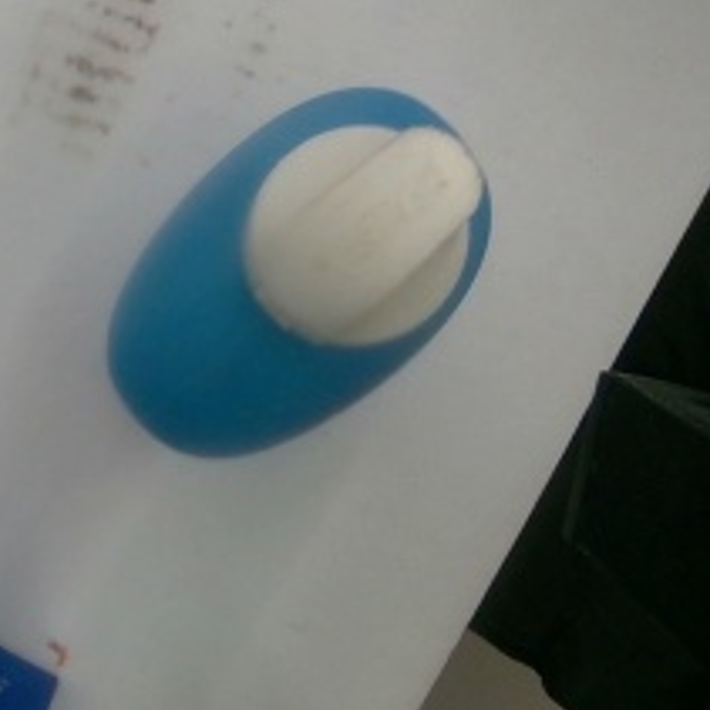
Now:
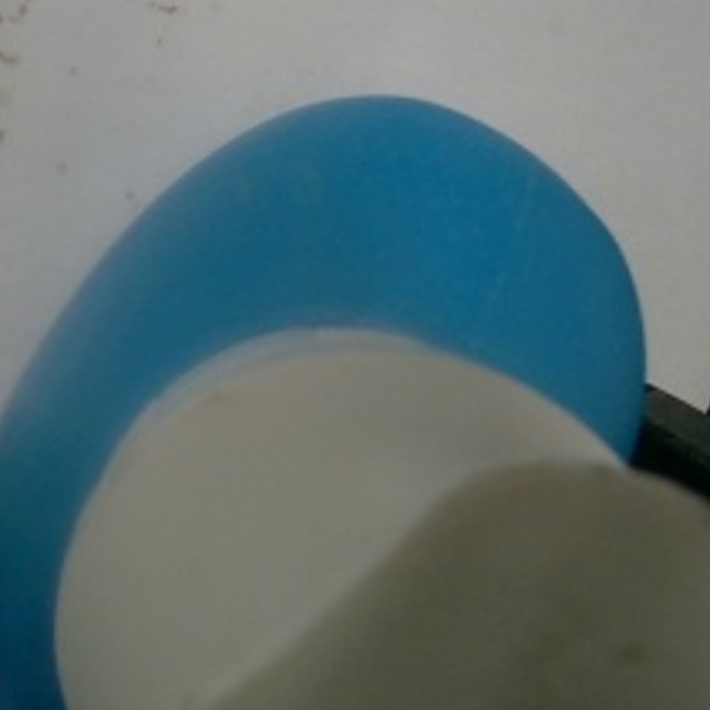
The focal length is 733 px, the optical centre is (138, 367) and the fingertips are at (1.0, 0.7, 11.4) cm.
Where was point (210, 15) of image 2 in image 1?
[275, 84]
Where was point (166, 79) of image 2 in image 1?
[236, 120]
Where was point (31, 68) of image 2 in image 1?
[141, 89]
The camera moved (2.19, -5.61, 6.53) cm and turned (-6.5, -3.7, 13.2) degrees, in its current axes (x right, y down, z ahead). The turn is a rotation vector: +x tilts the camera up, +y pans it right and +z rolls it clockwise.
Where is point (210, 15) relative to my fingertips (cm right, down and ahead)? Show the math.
In image 1: (275, 84)
Lens distortion: small
Corrected for the turn = (275, 84) rotated by (6.5, 3.7, -13.2) degrees = (250, -52)
Disparity in y = -52 - 15 = -67 px
Pixels from centre = -52 - 367 = -419 px
Depth = (focal length · move down - pixels from centre · move ahead) / disparity = (733 · (-5.61) - (-419) · 6.53) / (-67) = (-4112.13 - (-2736.07)) / (-67) = -1376.06 / (-67) = 20.5 cm
Right of the camera = (x - centre x) · depth / focal length = (210 - 138) · 20.5 / 733 = 2.0 cm
Down from the camera = (y - centre y) · depth / focal length = (15 - 367) · 20.5 / 733 = -9.8 cm
From the fingertips = (right, down, depth) - fingertips = (2.0, -9.8, 20.5) - (1.0, 0.7, 11.4) = (1.0, -10.5, 9.1) cm
If I closed now, would that point be between the fingertips? no
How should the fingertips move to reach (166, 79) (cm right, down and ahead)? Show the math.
In image 1: (236, 120)
Lens distortion: small
Corrected for the turn = (236, 120) rotated by (6.5, 3.7, -13.2) degrees = (218, -1)
Disparity in y = -1 - 79 = -80 px
Pixels from centre = -1 - 367 = -368 px
Depth = (focal length · move down - pixels from centre · move ahead) / disparity = (733 · (-5.61) - (-368) · 6.53) / (-80) = (-4112.13 - (-2403.04)) / (-80) = -1709.09 / (-80) = 21.4 cm
Right of the camera = (x - centre x) · depth / focal length = (166 - 138) · 21.4 / 733 = 0.8 cm
Down from the camera = (y - centre y) · depth / focal length = (79 - 367) · 21.4 / 733 = -8.4 cm
From the fingertips = (right, down, depth) - fingertips = (0.8, -8.4, 21.4) - (1.0, 0.7, 11.4) = (-0.2, -9.1, 10.0) cm
If I closed now, would that point be between the fingertips? no
